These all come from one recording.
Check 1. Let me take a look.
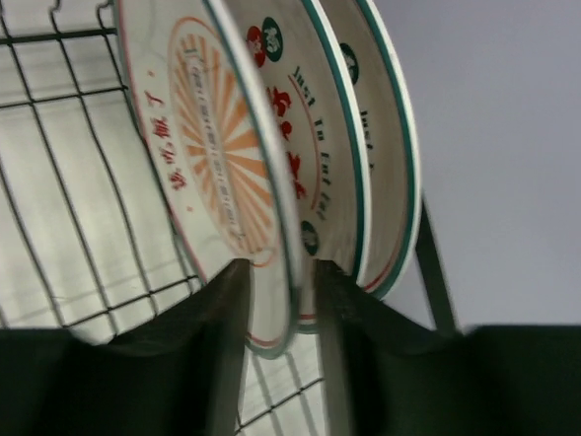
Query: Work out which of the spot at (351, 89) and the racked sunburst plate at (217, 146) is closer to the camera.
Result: the spot at (351, 89)
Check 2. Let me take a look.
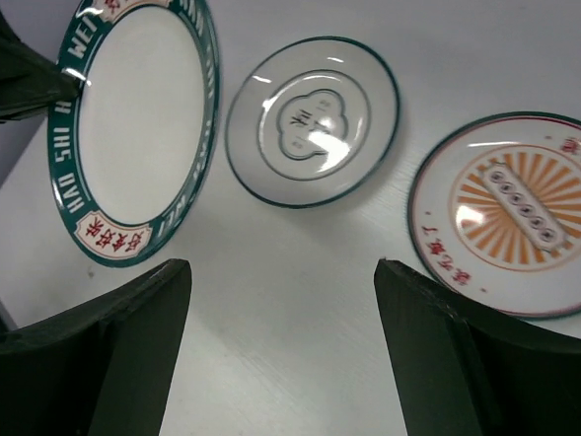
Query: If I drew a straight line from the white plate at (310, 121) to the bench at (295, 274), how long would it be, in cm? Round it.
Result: approximately 17 cm
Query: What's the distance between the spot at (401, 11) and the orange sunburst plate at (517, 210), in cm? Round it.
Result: approximately 25 cm
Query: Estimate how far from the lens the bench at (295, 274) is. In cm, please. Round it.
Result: approximately 40 cm
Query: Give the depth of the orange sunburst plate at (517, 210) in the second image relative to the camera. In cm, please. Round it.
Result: approximately 33 cm
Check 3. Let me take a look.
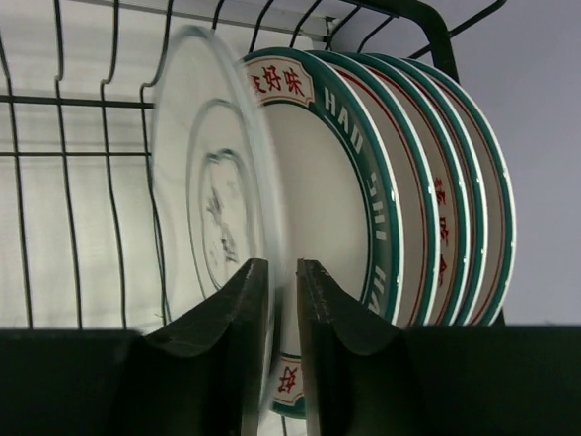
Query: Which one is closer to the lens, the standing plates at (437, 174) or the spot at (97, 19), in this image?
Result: the standing plates at (437, 174)
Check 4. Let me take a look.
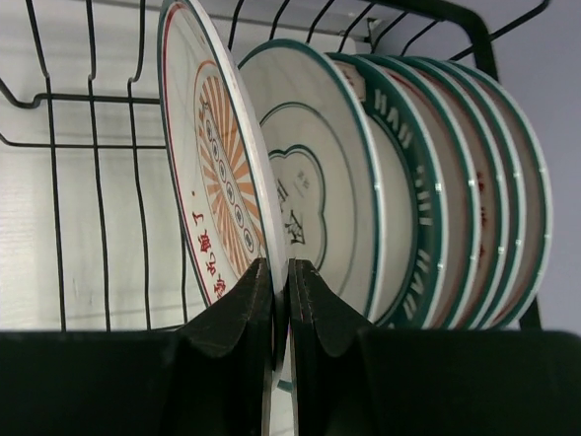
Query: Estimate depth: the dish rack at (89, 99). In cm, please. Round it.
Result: approximately 28 cm
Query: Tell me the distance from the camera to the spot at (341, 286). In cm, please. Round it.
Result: approximately 18 cm
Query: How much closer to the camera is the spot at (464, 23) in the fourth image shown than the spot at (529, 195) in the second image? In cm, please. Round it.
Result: 8 cm
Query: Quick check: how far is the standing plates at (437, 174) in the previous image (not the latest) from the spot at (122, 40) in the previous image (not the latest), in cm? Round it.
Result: approximately 25 cm
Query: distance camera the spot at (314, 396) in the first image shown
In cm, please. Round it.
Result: approximately 32 cm
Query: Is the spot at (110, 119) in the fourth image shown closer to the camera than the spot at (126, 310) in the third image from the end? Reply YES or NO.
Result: NO
